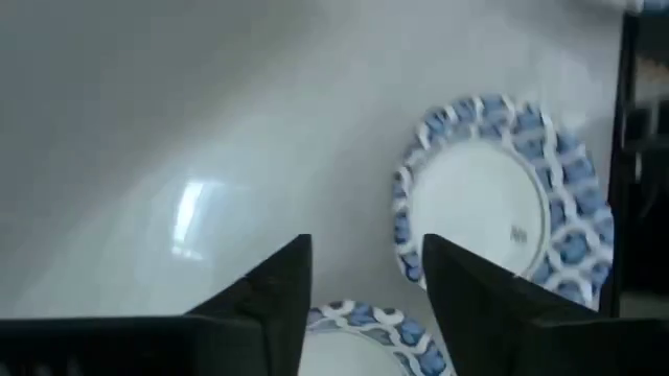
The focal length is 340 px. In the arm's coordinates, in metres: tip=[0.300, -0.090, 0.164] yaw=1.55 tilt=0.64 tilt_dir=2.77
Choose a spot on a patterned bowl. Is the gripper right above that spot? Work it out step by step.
Patterned bowl: at (502, 204)
Going straight down, the gripper lands at: (301, 265)
Gap right in the image ≈ 0.172 m
Gap up in the image ≈ 0.052 m
Image right, in the arm's axes = (cos(yaw), sin(yaw)) = (cos(1.55), sin(1.55)) = (0.021, 1.000)
Image up, in the arm's axes = (-sin(yaw), cos(yaw)) = (-1.000, 0.021)
Move = gap right × image right + gap up × image up = 0.172 × (0.021, 1.000) + 0.052 × (-1.000, 0.021) = (-0.048, 0.173) m
New position = tip + move = (0.300, -0.090) + (-0.048, 0.173) = (0.252, 0.083) m
Distance to move = √((-0.048)² + 0.173²) = 0.180 m
Lined up (within 0.02 m)? 0.180 ≥ 0.02, so no
